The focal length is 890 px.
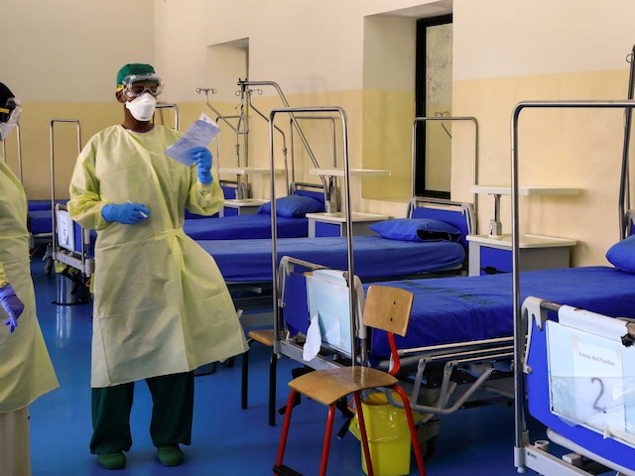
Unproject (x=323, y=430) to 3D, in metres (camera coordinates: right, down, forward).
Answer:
(0.03, 0.82, 3.81)

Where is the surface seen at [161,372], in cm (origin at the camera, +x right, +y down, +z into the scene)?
(-59, 51, 338)

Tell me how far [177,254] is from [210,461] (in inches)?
32.1

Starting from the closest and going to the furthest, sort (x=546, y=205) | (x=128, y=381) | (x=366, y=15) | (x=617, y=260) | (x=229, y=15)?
(x=128, y=381)
(x=617, y=260)
(x=546, y=205)
(x=366, y=15)
(x=229, y=15)

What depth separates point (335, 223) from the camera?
6.12 metres

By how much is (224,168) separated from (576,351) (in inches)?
251

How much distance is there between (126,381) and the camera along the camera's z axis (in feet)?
11.0

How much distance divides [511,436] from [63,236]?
139 inches

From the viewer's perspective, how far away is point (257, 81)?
7.89 meters

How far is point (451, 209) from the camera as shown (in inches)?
227

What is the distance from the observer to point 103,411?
3.40 meters

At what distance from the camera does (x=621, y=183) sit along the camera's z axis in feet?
14.9

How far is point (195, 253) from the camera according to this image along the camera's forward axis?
350cm

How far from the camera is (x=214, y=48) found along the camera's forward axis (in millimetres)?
8742

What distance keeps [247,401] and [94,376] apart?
1.02 meters

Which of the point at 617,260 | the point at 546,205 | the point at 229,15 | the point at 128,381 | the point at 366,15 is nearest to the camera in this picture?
the point at 128,381

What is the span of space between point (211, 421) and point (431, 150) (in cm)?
339

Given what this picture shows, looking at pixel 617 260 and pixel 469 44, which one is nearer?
pixel 617 260

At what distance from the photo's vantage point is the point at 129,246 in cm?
335

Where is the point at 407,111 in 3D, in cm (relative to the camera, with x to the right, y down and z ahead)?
(69, -97, 680)

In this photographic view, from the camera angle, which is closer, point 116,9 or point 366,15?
point 366,15

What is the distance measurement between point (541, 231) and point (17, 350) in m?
3.31

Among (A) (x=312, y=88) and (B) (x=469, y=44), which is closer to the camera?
(B) (x=469, y=44)
